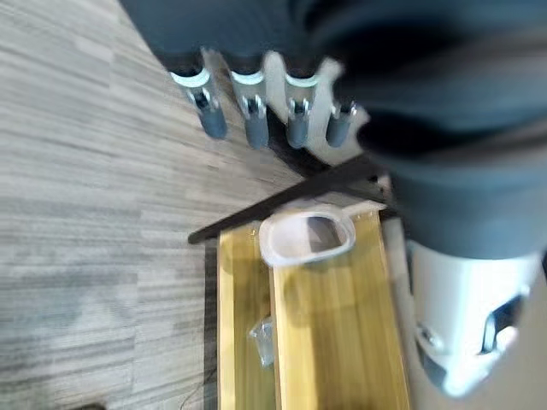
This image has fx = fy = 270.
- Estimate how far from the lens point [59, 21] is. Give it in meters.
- 0.552 m.
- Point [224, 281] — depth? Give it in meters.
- The depth is 0.523 m.
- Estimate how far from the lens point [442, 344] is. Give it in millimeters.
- Its depth is about 94 mm.
